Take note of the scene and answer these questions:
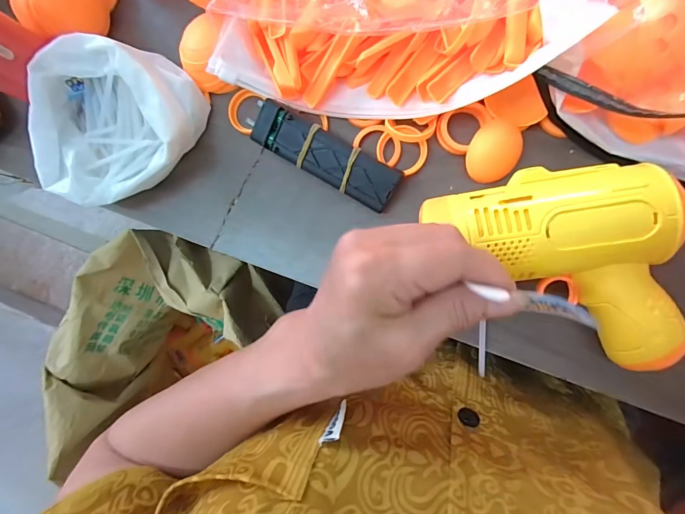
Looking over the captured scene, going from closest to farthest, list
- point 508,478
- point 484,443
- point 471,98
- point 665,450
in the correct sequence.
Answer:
point 508,478 < point 484,443 < point 471,98 < point 665,450

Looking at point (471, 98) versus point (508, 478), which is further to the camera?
point (471, 98)

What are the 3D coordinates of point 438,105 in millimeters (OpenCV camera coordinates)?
(64, -101, 250)

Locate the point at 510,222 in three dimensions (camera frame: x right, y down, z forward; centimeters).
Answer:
(9.2, -1.9, 20.5)

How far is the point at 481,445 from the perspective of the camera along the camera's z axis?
0.198 m

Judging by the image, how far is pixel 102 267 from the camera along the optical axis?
525 millimetres

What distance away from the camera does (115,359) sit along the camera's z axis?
600 millimetres

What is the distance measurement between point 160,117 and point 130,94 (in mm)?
31

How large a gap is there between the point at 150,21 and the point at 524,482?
0.425 metres

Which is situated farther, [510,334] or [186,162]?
[186,162]

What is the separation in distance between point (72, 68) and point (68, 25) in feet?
0.142

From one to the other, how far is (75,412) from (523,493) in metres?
0.627

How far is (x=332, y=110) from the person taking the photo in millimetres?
277

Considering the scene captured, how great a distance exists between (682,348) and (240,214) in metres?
0.298

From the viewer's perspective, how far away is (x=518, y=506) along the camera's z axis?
0.542 ft

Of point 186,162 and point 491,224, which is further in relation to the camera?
point 186,162

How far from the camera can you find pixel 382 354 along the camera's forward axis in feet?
0.512

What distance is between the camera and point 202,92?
29.1 cm

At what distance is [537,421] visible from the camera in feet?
0.780

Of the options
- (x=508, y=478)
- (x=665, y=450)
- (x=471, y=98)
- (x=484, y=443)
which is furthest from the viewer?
(x=665, y=450)

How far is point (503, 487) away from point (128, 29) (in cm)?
41.7

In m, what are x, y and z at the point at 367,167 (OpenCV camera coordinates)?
(0.017, -0.060, 0.255)

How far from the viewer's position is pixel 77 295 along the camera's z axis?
522 millimetres
